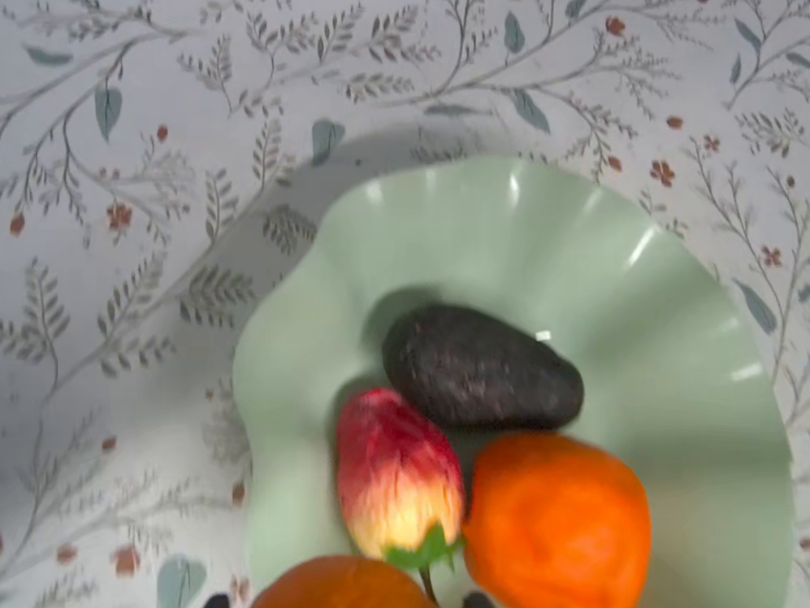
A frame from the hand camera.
When the orange fruit seen at (557,528) is pulled away from the red-pink strawberry seen at (400,474), which side of the orange fruit seen at (557,528) goes first, right or left?
1: right
2: left
Answer: 1: right
Using screen coordinates where y increases downward, is the dy needed to move a cursor from the dark avocado to the red-pink strawberry seen at (400,474) negative or positive?
1: negative
2: positive
Answer: 2: positive
Is the horizontal gap from the orange fruit seen at (557,528) to the left edge bigger than half the image width?
1: yes
2: no
Answer: 1: yes
